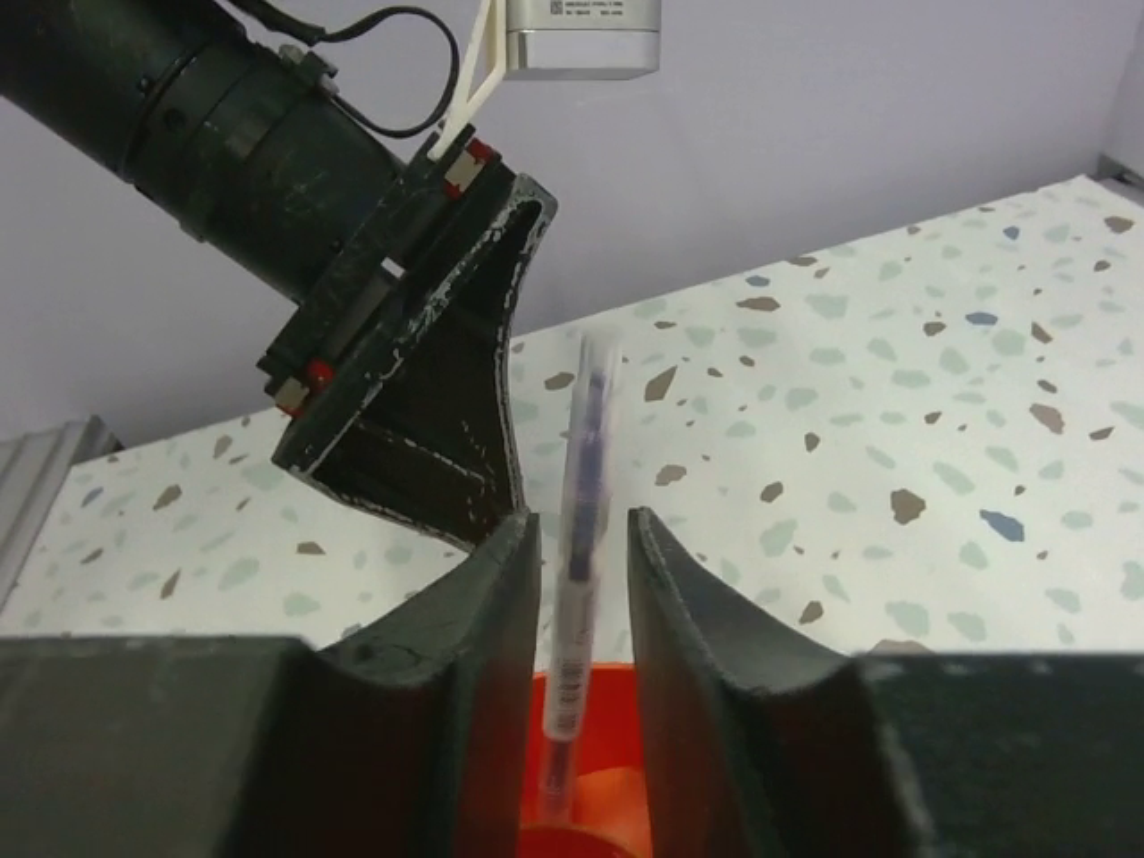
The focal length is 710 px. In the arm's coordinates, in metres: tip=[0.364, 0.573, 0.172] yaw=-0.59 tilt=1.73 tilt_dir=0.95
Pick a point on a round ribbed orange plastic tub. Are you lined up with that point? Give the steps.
Round ribbed orange plastic tub: at (610, 812)
Spot straight below the gripper: (620, 667)
Offset right in the picture ≈ -0.012 m
Offset up in the picture ≈ -0.013 m
Picture right, in the arm's axes = (cos(yaw), sin(yaw)) = (cos(-0.59), sin(-0.59)) = (0.831, -0.556)
Picture up, in the arm's axes = (-sin(yaw), cos(yaw)) = (0.556, 0.831)
Move = offset right × picture right + offset up × picture up = -0.012 × (0.831, -0.556) + (-0.013) × (0.556, 0.831) = (-0.017, -0.004) m
Target = tip + move = (0.364, 0.573) + (-0.017, -0.004) = (0.347, 0.569) m
Length of the move = √((-0.017)² + (-0.004)²) = 0.017 m
Lined up (within 0.02 m)? 0.017 < 0.02, so yes
